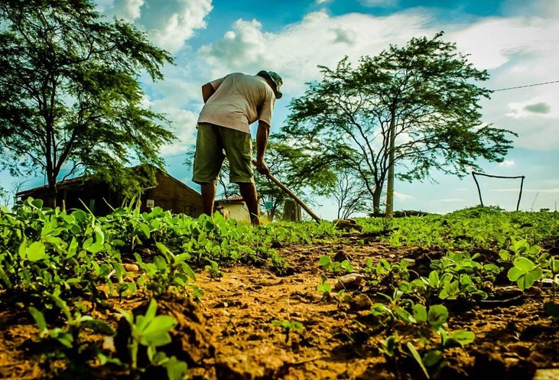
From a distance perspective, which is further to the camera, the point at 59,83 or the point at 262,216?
the point at 262,216

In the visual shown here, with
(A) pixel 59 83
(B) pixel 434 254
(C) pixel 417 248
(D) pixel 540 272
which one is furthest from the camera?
(A) pixel 59 83

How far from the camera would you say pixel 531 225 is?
15.2 ft

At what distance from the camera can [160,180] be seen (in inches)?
1103

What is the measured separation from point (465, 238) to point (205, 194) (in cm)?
326

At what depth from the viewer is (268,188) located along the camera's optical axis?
31.0m

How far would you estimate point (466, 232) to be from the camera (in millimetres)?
4373

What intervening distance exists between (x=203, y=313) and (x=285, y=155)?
2897 centimetres

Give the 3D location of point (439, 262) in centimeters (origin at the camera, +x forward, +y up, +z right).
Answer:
(167, -36, 80)

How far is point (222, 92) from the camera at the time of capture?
4663 millimetres

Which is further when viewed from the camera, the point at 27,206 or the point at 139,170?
the point at 139,170

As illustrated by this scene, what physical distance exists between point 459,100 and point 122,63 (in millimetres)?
19864

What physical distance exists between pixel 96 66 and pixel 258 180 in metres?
16.1

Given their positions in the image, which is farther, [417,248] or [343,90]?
[343,90]

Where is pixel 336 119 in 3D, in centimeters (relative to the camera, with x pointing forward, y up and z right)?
(2324, 490, 399)

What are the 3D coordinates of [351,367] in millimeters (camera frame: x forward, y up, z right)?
(886, -470, 190)

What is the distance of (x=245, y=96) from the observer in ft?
15.5

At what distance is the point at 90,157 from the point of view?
1851cm

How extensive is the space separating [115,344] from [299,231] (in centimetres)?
375

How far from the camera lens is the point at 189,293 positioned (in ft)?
4.42

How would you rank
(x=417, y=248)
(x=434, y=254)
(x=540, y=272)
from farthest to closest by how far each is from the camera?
(x=417, y=248) → (x=434, y=254) → (x=540, y=272)

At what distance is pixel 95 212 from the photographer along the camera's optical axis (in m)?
24.1

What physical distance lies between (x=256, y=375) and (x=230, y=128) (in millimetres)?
4023
